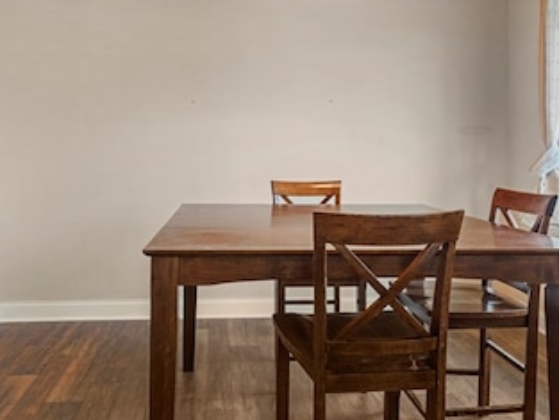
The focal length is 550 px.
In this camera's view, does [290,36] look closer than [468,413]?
No

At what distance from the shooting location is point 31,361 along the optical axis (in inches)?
123

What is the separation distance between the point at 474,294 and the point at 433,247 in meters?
1.00

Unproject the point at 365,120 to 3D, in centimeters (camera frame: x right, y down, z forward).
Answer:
(62, -67, 406)

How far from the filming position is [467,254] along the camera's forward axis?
172 centimetres

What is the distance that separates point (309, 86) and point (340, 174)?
680 millimetres

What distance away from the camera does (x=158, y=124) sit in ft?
12.7

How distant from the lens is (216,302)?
4028mm

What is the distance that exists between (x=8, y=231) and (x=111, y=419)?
6.36ft

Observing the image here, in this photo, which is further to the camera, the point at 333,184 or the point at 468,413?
the point at 333,184

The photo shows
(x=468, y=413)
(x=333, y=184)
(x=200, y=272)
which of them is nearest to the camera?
(x=200, y=272)

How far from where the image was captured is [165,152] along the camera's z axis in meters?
3.90

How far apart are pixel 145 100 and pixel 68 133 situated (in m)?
0.59

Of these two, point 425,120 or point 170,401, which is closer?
point 170,401

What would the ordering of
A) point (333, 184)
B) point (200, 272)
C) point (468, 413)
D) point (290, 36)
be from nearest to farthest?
point (200, 272) → point (468, 413) → point (333, 184) → point (290, 36)

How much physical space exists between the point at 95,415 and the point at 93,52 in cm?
245

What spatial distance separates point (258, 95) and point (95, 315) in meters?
1.96

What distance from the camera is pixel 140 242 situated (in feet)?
12.9

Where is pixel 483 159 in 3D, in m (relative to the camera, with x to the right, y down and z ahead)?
(1.50, -0.38, 4.19)

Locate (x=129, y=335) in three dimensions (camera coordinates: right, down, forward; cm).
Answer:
(-99, 81, 362)

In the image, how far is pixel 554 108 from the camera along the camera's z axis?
11.2 ft

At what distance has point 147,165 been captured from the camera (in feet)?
12.8

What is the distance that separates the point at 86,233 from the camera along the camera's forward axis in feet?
12.7
